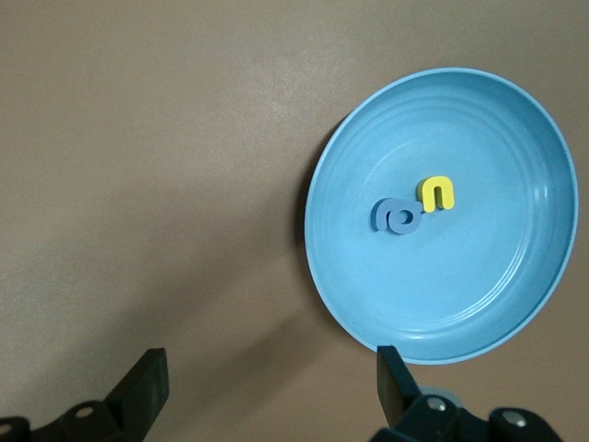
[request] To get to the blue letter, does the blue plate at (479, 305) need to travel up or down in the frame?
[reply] up
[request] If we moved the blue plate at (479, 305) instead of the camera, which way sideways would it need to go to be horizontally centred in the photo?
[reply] left
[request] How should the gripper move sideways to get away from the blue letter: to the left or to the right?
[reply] left
